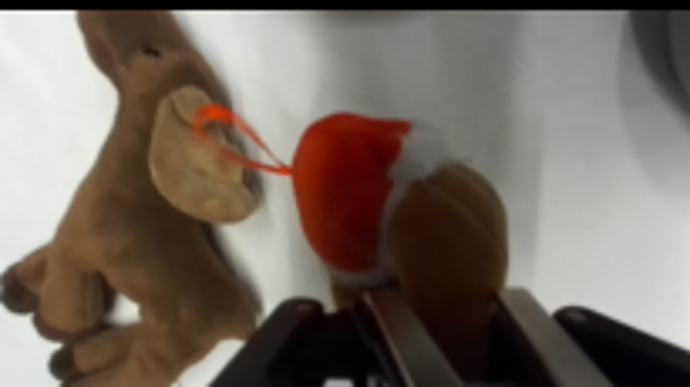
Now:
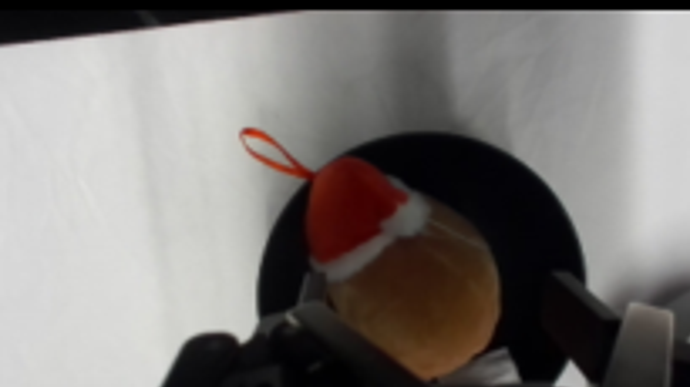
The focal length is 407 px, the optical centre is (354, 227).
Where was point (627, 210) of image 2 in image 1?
out of view
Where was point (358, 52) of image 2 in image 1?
out of view
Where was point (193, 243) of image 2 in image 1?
out of view
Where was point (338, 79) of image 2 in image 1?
out of view
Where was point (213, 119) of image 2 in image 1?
out of view
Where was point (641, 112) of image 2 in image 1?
out of view
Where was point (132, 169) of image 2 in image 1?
out of view
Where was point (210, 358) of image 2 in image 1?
on the gripper
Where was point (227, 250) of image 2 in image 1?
out of view
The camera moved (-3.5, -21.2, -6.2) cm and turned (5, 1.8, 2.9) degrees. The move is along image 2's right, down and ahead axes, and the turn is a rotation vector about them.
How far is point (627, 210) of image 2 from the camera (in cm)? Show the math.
Match in image 1: out of view, so can't triangulate
Depth by eye ≈ 27.9 cm
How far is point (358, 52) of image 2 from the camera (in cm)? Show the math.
Match in image 1: out of view, so can't triangulate
Depth by eye ≈ 26.4 cm
